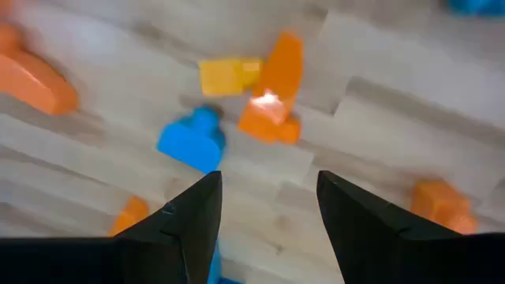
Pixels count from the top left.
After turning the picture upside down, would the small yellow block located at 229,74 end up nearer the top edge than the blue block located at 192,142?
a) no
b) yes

a

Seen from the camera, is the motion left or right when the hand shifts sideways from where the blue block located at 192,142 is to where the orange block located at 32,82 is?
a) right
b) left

b

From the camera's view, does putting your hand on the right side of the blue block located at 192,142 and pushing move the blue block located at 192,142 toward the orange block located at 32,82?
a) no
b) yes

b

